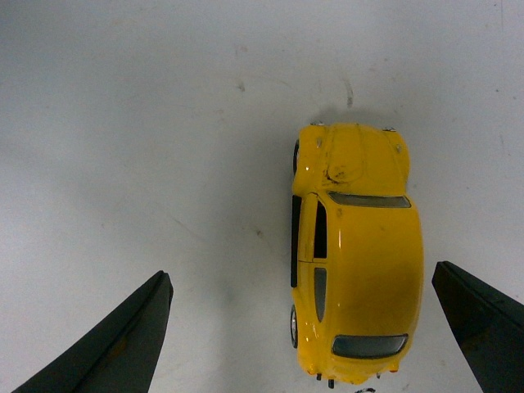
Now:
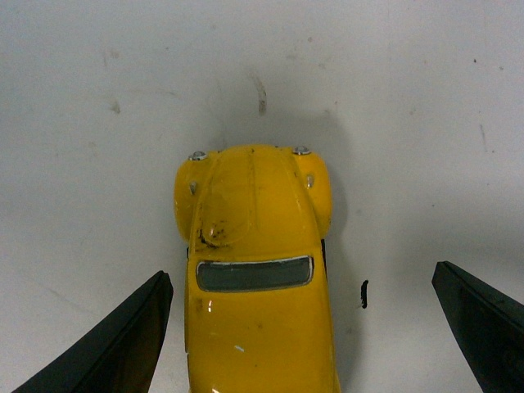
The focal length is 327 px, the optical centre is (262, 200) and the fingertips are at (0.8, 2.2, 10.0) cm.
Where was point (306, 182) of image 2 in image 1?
[396, 150]
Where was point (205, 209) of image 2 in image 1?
[329, 156]
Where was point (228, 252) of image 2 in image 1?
[346, 187]
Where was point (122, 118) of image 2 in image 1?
[246, 95]
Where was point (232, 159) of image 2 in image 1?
[346, 127]
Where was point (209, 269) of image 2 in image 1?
[336, 195]
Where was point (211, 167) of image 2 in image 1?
[331, 130]
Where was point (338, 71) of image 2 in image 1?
[404, 84]
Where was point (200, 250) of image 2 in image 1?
[326, 184]
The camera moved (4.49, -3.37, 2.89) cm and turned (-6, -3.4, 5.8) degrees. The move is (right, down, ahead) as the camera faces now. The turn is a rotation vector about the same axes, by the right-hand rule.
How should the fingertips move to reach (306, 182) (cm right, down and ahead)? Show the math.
Match in image 1: (396, 150)
Lens distortion: small
Corrected for the turn = (396, 150) rotated by (6, 3.4, -5.8) degrees = (415, 97)
Disparity in x = 415 - 306 = 109 px
Pixels from centre = 415 - 262 = 153 px
Depth = (focal length · move right - pixels from centre · move ahead) / disparity = (327 · 4.49 - 153 · 2.89) / 109 = (1468.23 - 442.17) / 109 = 1026.06 / 109 = 9.4 cm
Right of the camera = (x - centre x) · depth / focal length = (306 - 262) · 9.4 / 327 = 1.3 cm
Down from the camera = (y - centre y) · depth / focal length = (182 - 200) · 9.4 / 327 = -0.5 cm
From the fingertips = (right, down, depth) - fingertips = (1.3, -0.5, 9.4) - (0.8, 2.2, 10.0) = (0.5, -2.7, -0.6) cm
Between the fingers? no
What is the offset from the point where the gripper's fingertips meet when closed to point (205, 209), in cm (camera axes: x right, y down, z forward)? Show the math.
Match in image 1: (329, 156)
Lens distortion: small
Corrected for the turn = (329, 156) rotated by (6, 3.4, -5.8) degrees = (344, 112)
Disparity in x = 344 - 205 = 139 px
Pixels from centre = 344 - 262 = 82 px
Depth = (focal length · move right - pixels from centre · move ahead) / disparity = (327 · 4.49 - 82 · 2.89) / 139 = (1468.23 - 236.98) / 139 = 1231.25 / 139 = 8.9 cm
Right of the camera = (x - centre x) · depth / focal length = (205 - 262) · 8.9 / 327 = -1.6 cm
Down from the camera = (y - centre y) · depth / focal length = (209 - 200) · 8.9 / 327 = 0.2 cm
From the fingertips = (right, down, depth) - fingertips = (-1.6, 0.2, 8.9) - (0.8, 2.2, 10.0) = (-2.4, -2.0, -1.1) cm
Between the fingers? no
